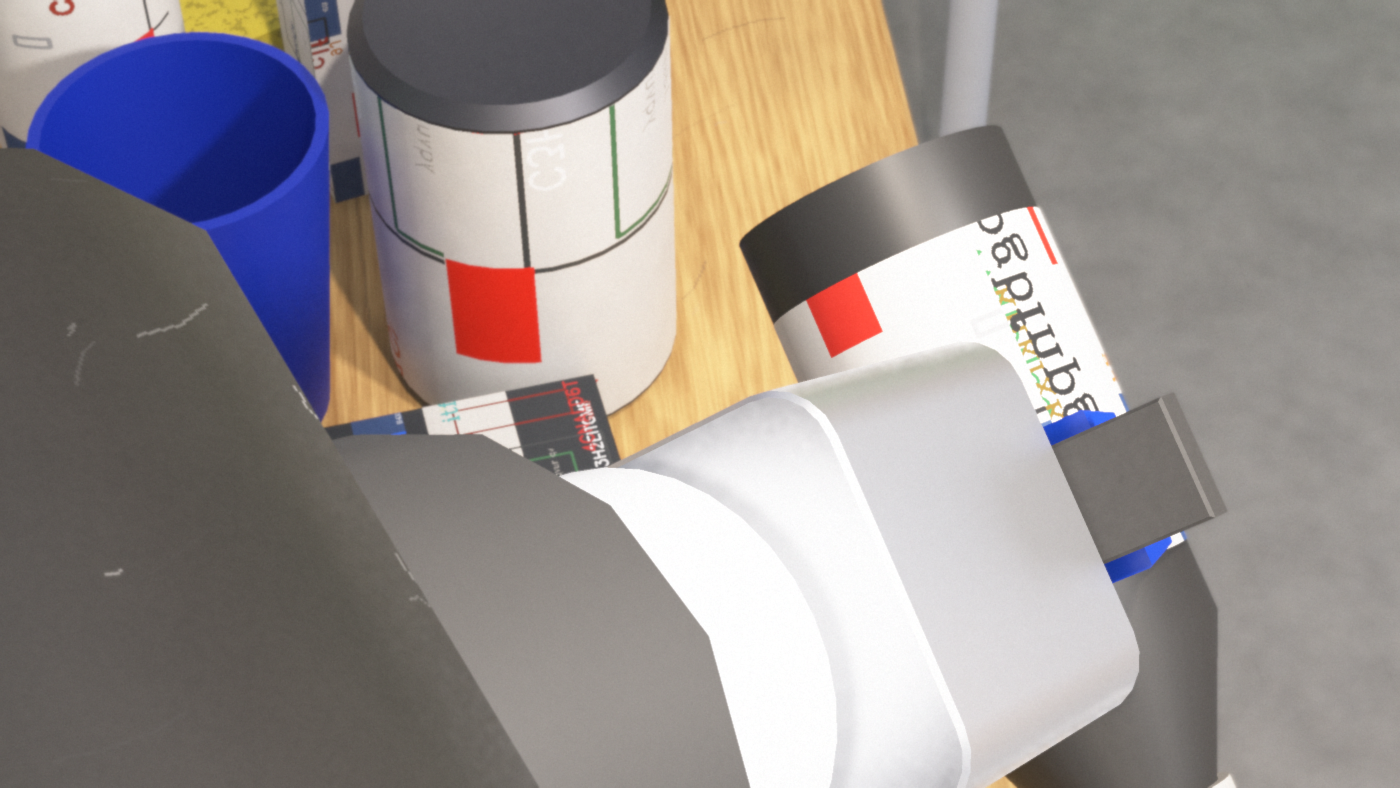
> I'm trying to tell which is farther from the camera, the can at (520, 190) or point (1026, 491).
the can at (520, 190)
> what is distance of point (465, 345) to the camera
0.628 metres
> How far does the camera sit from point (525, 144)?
0.576 metres
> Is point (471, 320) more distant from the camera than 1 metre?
no
